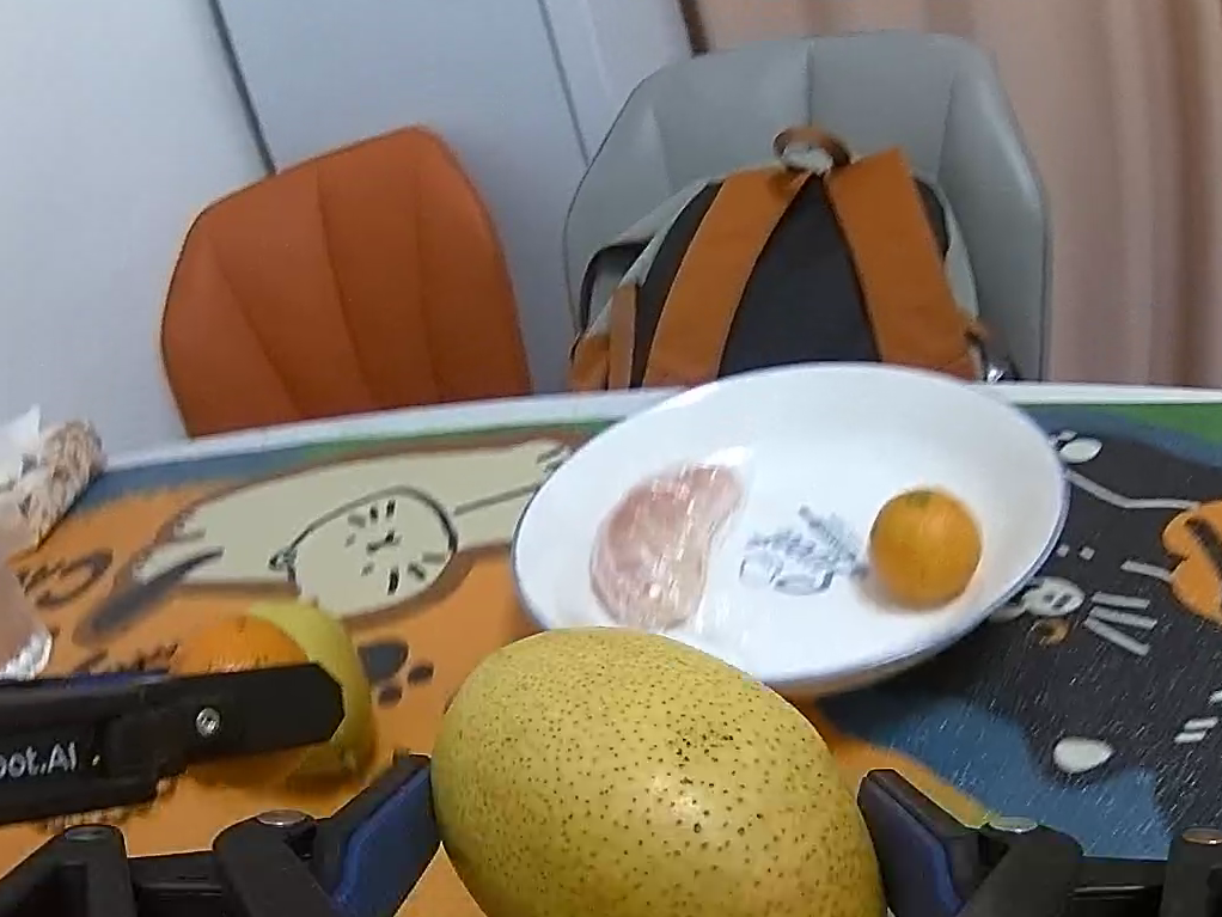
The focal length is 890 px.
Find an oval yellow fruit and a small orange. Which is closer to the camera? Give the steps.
Oval yellow fruit: at (643, 817), depth ≈ 10.4 cm
Small orange: at (923, 546), depth ≈ 28.5 cm
Compare the depths: 10.4 < 28.5
Closer: oval yellow fruit
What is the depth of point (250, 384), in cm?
105.7
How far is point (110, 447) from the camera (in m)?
0.945
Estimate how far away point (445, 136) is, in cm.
103.4
